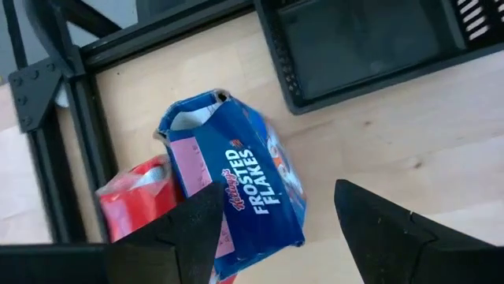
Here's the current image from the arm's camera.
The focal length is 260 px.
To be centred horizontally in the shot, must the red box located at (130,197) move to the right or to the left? right
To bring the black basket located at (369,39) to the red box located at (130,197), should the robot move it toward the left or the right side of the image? left
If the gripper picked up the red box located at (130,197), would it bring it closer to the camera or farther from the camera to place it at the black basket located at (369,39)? farther
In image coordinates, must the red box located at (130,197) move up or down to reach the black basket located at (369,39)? up
